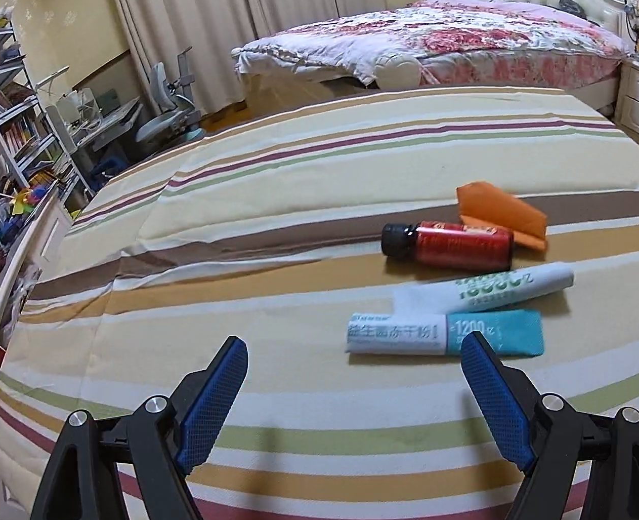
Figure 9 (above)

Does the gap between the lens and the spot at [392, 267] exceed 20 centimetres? No
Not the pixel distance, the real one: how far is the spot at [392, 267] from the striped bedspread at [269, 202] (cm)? 12.3
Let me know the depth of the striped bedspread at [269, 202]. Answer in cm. 24.8
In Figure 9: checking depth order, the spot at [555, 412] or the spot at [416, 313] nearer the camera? spot at [555, 412]
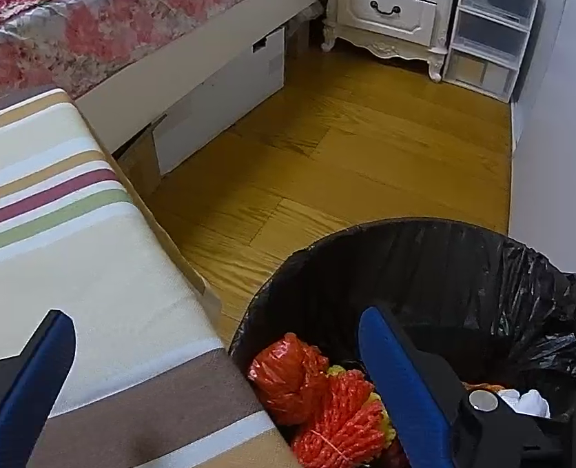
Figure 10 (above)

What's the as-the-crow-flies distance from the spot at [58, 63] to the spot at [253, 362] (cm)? 62.5
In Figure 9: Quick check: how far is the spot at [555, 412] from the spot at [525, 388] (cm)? 1.4
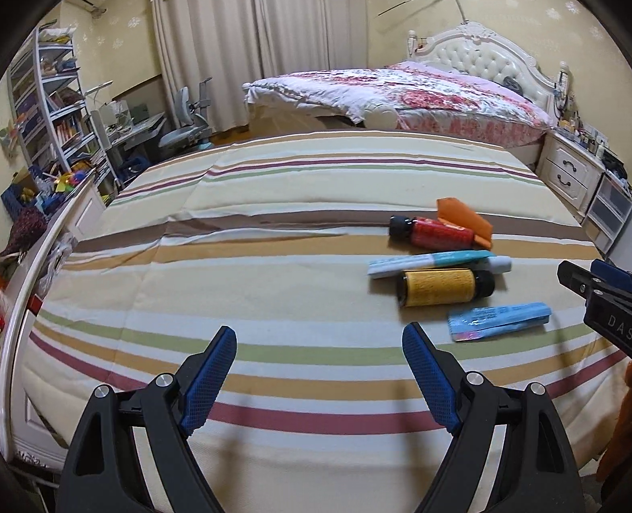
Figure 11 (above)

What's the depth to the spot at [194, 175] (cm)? 34.3
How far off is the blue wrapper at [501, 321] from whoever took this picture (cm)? 12.8
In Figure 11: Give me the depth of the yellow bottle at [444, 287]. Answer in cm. 13.9
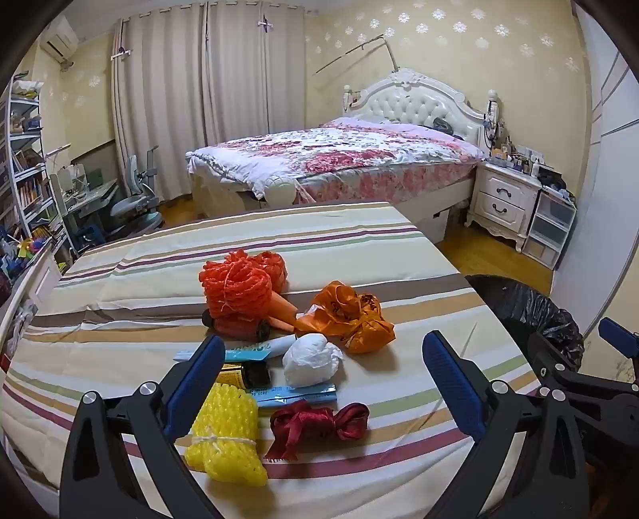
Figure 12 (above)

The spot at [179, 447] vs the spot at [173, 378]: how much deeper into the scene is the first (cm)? 6.0
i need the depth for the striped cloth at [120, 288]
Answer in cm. 28.6
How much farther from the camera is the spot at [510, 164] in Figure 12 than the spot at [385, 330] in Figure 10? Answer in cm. 126.8
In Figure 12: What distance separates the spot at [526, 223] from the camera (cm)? 130.0
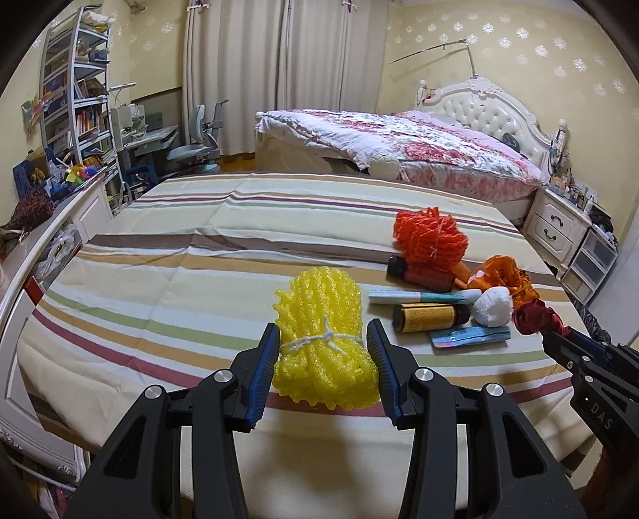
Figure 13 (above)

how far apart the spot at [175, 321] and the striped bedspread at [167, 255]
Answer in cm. 10.9
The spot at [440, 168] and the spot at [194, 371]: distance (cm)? 92.9
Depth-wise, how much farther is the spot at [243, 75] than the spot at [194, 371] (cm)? 181.6
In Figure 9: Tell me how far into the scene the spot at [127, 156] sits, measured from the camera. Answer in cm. 202.7
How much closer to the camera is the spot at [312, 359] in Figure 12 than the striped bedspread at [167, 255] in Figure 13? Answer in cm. 9.1
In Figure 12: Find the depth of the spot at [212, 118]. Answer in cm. 220.6
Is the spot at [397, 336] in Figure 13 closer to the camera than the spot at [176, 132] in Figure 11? Yes
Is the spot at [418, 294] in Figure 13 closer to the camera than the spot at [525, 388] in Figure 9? No
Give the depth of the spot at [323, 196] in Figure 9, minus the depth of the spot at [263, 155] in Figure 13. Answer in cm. -171.9
